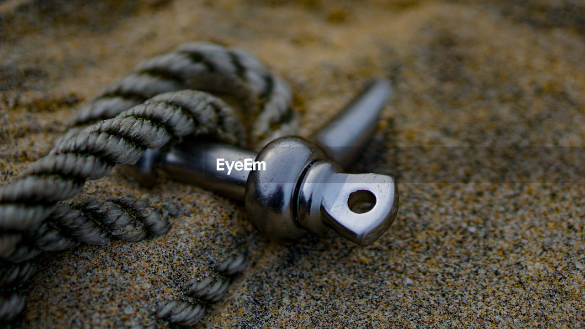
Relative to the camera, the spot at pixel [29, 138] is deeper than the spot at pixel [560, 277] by 22 millimetres.
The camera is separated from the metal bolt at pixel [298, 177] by 106 millimetres.
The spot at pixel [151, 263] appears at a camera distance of 104 millimetres.
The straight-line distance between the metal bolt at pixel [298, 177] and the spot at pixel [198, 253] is 30 millimetres.
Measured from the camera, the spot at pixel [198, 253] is 110 millimetres away.
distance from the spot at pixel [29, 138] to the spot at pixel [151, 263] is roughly 60 millimetres
